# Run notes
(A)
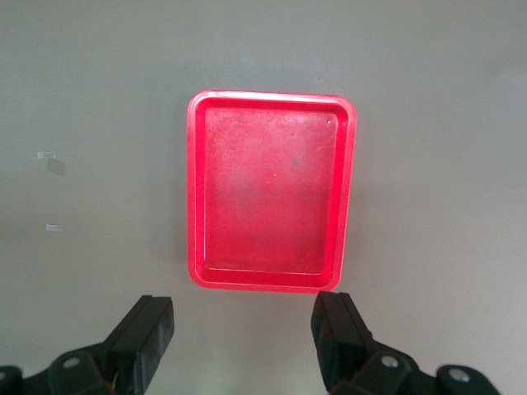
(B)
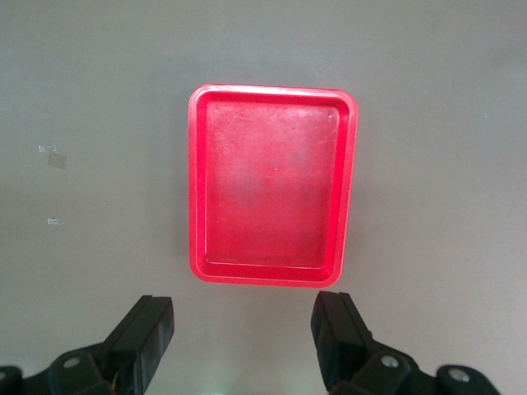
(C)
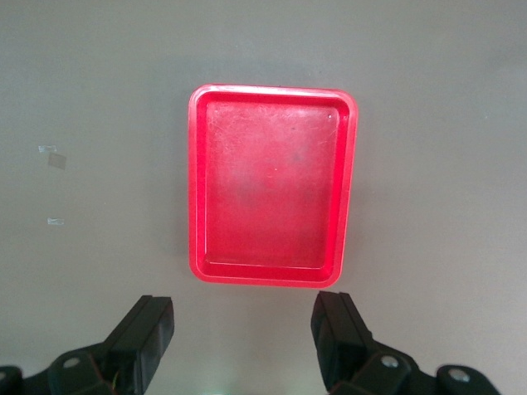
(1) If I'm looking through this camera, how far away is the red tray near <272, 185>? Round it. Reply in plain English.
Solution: 55 centimeters, roughly.
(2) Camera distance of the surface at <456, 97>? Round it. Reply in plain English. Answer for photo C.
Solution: Close to 51 centimeters.
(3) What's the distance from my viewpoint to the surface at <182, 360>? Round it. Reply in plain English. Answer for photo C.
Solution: Looks like 64 centimeters.
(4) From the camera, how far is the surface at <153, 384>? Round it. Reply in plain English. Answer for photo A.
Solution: Depth: 64 centimeters.
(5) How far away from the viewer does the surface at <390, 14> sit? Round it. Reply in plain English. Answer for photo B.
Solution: The surface at <390, 14> sits about 49 centimeters away.
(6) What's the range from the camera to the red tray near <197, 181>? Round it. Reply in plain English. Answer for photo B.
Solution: Maybe 53 centimeters.
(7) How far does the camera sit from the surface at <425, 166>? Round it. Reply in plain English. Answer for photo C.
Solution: About 54 centimeters from the camera.
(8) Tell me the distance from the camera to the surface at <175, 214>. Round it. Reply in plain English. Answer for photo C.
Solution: Depth: 57 centimeters.
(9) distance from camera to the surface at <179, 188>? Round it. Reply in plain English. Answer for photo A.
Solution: The depth is 56 centimeters.
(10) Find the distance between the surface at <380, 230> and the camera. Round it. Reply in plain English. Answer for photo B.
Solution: 56 centimeters.
